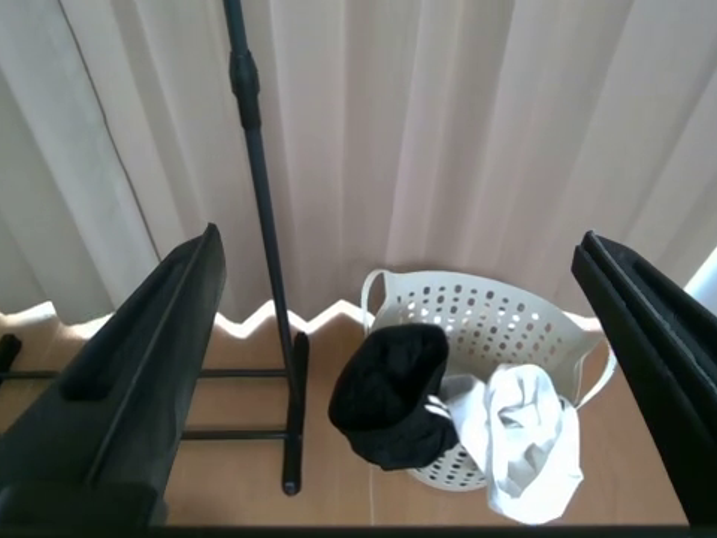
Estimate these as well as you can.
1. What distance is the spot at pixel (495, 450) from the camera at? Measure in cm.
73.6 centimetres
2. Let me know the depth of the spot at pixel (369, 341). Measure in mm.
848 millimetres
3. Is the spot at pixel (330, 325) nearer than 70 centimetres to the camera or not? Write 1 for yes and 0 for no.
0
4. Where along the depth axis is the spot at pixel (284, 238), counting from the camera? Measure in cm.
111.7 centimetres
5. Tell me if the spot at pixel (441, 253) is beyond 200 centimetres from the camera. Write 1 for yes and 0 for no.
0
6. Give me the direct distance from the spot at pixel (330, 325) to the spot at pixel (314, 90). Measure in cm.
68.4 centimetres
